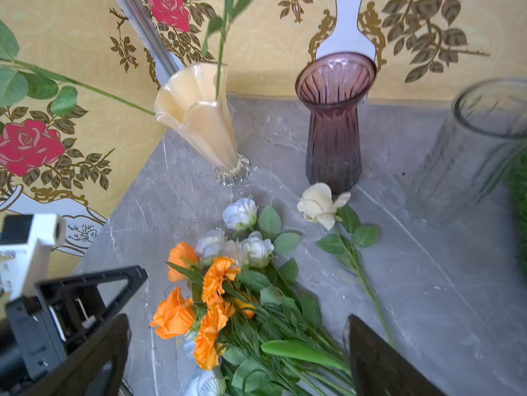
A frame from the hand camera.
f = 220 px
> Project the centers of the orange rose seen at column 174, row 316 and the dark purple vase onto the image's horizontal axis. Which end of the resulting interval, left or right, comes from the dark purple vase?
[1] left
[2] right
[2] right
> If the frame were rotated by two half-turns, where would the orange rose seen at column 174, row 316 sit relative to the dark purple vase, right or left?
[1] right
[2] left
[2] left
